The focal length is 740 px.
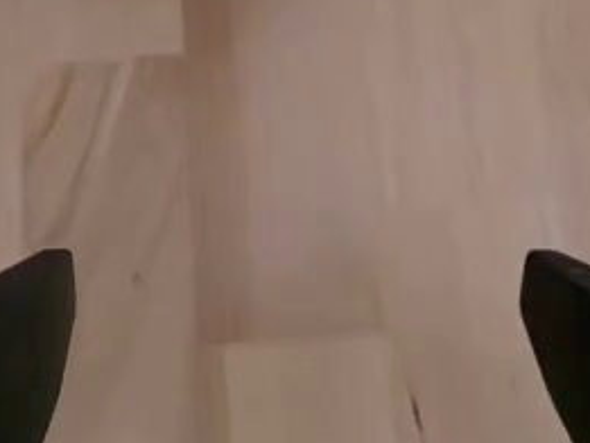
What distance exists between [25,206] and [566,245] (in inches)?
5.48

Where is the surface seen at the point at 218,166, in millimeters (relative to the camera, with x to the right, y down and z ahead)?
(-21, -15, 192)

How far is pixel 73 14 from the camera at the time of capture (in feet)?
0.653

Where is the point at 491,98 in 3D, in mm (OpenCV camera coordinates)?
(51, -32, 193)

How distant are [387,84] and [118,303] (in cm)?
9.0

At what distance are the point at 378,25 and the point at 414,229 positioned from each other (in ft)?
0.182

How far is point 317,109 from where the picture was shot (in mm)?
194

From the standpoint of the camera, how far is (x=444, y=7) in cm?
19.6

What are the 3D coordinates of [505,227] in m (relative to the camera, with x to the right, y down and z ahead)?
(0.052, 0.001, 0.188)

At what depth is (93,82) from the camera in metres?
0.196

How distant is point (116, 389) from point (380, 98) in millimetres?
101

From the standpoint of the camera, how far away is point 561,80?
0.193 metres

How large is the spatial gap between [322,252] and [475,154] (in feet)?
0.153

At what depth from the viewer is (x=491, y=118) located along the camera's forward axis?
19.2 centimetres

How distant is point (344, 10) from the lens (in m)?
0.197

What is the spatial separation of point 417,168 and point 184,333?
7.3cm

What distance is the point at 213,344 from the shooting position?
0.186 metres

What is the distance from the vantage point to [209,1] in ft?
0.651
